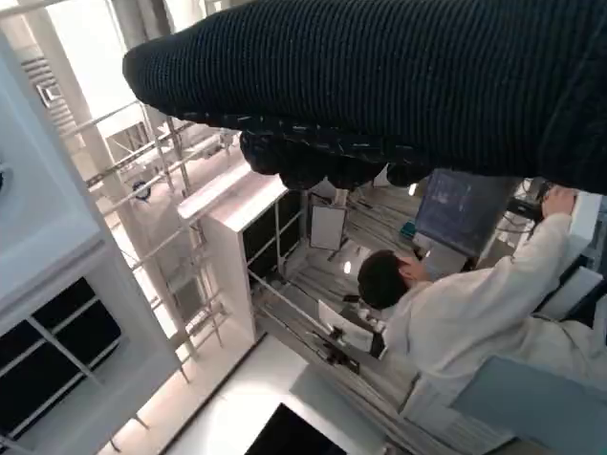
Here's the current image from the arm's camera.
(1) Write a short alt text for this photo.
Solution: A tilted view of a bright indoor workspace with white frames, metal rails and someone in a pale top working near a dark screen.
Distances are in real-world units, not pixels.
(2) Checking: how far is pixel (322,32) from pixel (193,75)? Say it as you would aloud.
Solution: one inch
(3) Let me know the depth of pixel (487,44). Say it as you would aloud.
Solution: two inches
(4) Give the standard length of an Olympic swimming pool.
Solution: 50 metres
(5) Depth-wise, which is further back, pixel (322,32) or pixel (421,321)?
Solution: pixel (421,321)
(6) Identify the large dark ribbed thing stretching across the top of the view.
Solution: It looks like a black ribbed glove or gripper finger covering.
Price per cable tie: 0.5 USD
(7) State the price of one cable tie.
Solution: One cable tie costs 0.5 USD.
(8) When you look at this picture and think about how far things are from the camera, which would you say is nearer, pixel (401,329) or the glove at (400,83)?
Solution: the glove at (400,83)
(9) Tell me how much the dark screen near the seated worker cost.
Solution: The photo doesn't show what the screen cost, so I can't tell.
